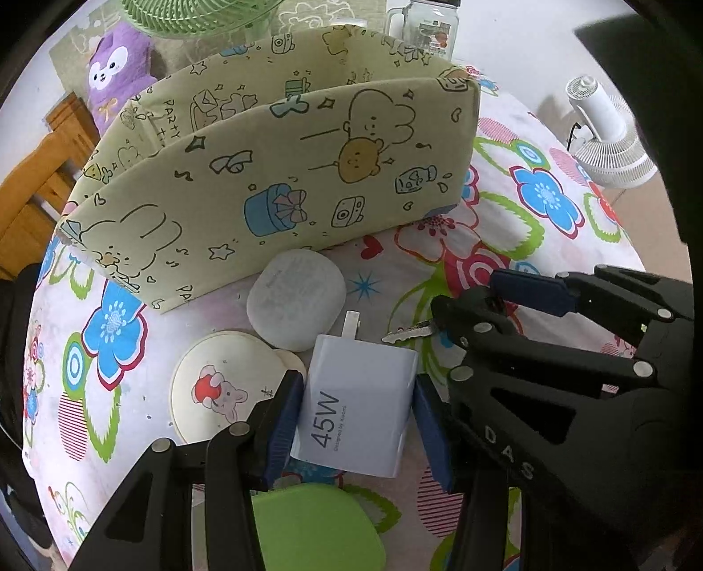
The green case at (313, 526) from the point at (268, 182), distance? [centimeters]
~15.6cm.
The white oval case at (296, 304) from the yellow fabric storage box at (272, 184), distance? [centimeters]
~5.9cm.
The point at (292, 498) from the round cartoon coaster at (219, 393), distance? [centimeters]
~6.4cm.
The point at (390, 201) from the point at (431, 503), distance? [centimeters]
~15.9cm.
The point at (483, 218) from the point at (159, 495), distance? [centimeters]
~22.3cm.
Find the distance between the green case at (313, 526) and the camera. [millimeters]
~92mm.
